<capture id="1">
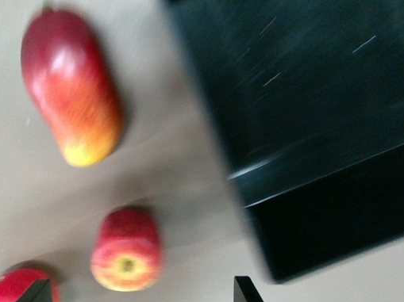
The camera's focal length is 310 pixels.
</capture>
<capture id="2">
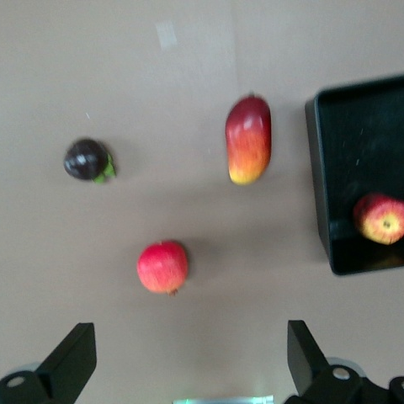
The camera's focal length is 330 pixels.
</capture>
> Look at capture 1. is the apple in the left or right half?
left
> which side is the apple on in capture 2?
right
